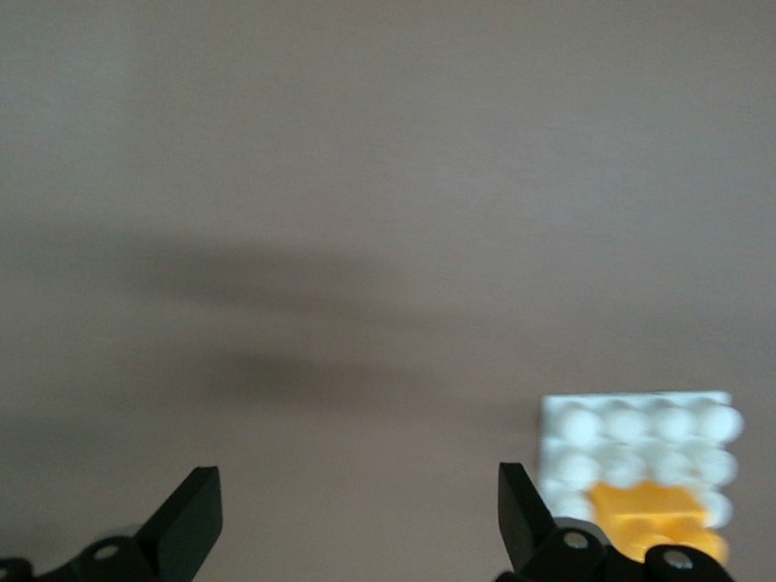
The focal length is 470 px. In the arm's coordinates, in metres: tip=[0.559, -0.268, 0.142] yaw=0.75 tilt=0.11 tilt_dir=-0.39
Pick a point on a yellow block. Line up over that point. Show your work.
Yellow block: at (655, 515)
Where the gripper would land: (365, 348)
Gap right in the picture: about 0.181 m
Gap up in the picture: about -0.105 m
Picture right, in the arm's axes = (cos(yaw), sin(yaw)) = (cos(0.75), sin(0.75)) = (0.732, 0.682)
Picture up, in the arm's axes = (-sin(yaw), cos(yaw)) = (-0.682, 0.732)
Move = gap right * picture right + gap up * picture up = 0.181 * (0.732, 0.682) + (-0.105) * (-0.682, 0.732) = (0.204, 0.047) m
Goal = tip + move = (0.559, -0.268) + (0.204, 0.047) = (0.763, -0.221) m
Distance to move = sqrt(0.204^2 + 0.047^2) = 0.209 m
Lined up already (within 0.02 m)? 0.209 >= 0.02, so no
